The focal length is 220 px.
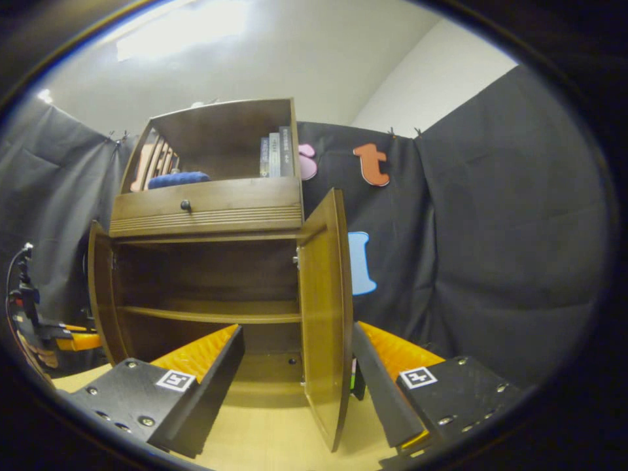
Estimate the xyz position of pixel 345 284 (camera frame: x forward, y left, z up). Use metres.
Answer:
(0.200, -0.032, -0.055)

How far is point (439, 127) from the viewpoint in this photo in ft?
3.06

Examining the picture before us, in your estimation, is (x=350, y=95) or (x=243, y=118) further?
(x=350, y=95)

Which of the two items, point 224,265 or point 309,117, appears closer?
point 224,265

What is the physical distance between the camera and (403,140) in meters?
1.14

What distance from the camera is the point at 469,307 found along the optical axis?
2.328 feet

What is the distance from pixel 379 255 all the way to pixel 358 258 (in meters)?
0.11

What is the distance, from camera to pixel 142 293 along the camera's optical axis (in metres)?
0.50

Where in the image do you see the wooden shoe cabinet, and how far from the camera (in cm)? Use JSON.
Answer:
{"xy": [204, 210], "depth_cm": 45.2}

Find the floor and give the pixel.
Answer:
(269,432)

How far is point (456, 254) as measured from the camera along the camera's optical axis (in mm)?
834

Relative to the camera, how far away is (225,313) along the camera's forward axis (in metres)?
0.51

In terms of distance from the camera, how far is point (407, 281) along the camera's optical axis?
913mm

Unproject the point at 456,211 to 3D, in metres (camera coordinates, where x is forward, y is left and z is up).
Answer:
(0.859, -0.707, 0.137)

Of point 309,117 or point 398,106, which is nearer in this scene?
point 398,106

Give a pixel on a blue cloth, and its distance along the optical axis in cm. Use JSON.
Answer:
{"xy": [178, 178], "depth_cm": 47.4}

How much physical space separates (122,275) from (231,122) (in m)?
0.76

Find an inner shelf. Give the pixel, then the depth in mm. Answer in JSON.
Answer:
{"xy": [204, 316], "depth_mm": 437}

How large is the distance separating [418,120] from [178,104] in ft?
7.81

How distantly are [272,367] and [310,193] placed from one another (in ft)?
2.76

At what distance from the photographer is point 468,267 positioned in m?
0.76
